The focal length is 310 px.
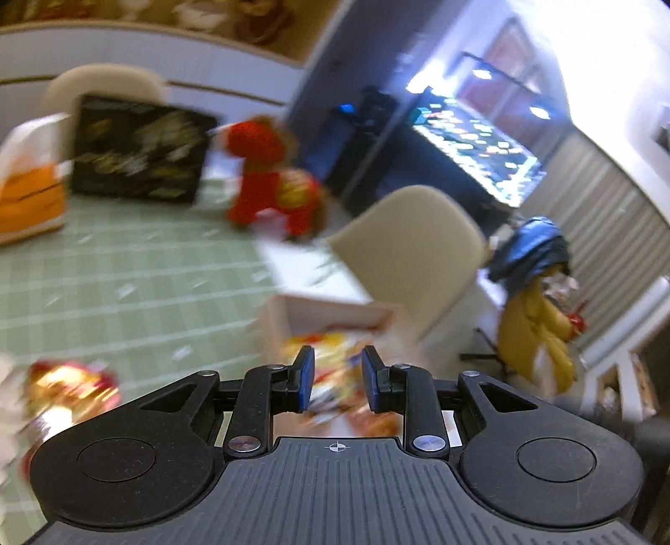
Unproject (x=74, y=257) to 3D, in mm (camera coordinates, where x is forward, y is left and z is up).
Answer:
(293, 330, 26)

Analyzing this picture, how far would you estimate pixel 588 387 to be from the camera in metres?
2.828

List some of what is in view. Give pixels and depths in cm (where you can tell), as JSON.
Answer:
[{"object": "pale snack box", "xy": [330, 308], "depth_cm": 39.4}, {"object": "black gift box", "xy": [138, 154], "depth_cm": 37.1}, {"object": "red packet", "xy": [70, 385]}, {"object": "orange tissue pack", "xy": [29, 196]}, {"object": "red plush horse", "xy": [272, 180], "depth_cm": 47.2}]

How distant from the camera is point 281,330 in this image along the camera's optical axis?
324 mm

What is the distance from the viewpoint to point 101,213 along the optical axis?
1.180 ft

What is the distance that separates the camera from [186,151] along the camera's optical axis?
41.1cm

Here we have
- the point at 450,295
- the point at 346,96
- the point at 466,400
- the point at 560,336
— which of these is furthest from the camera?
the point at 346,96

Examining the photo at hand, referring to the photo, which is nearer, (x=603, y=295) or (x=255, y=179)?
(x=255, y=179)

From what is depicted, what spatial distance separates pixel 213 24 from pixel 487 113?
2.553 m

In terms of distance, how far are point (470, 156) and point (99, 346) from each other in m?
2.150

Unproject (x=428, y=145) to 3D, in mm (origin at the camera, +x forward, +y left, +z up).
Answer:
(1987, -648, 925)

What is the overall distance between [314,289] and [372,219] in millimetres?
566

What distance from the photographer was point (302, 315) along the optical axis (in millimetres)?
381

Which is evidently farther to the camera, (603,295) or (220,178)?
(603,295)

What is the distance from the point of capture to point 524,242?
5.064 feet

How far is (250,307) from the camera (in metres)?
0.400

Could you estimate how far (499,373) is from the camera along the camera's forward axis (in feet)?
6.722

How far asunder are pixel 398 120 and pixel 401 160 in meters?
0.310
